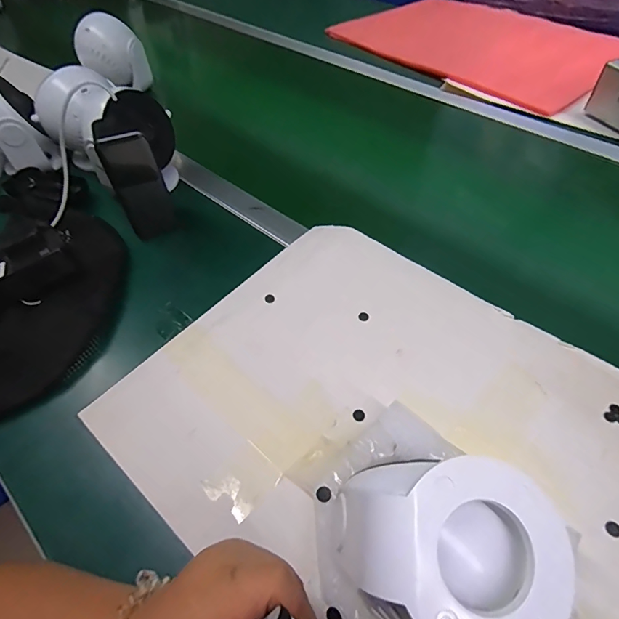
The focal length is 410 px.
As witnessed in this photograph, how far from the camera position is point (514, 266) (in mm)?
1288

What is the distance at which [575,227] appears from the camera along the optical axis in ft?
3.689

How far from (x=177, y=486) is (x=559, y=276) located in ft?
4.006

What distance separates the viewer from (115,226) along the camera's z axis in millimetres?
516

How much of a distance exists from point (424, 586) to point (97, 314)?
0.383 m

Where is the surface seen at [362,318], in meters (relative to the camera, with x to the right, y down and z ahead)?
(0.055, 0.009, 0.423)

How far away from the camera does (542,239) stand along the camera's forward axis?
3.945 ft

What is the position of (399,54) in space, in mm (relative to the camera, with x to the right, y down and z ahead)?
(200, -563, 897)

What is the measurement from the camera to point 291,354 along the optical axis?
0.396 meters

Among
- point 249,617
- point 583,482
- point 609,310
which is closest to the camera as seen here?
point 249,617

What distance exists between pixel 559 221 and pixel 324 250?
0.980 meters

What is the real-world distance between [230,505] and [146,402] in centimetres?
12.3

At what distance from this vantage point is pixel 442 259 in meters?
1.517

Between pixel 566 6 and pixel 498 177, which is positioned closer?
pixel 566 6

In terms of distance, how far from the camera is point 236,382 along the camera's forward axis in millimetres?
380

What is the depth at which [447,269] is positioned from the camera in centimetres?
150.3

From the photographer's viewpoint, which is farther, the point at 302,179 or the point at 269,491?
the point at 302,179

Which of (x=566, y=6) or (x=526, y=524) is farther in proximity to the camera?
(x=566, y=6)

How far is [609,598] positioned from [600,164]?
1093 millimetres

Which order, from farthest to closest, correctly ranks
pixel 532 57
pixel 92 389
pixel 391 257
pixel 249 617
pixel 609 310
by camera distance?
pixel 609 310 → pixel 532 57 → pixel 391 257 → pixel 92 389 → pixel 249 617

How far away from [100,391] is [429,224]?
1363mm

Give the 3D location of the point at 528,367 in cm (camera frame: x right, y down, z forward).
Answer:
(20.4, 5.4, 38.1)

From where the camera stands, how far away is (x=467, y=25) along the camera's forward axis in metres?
0.921
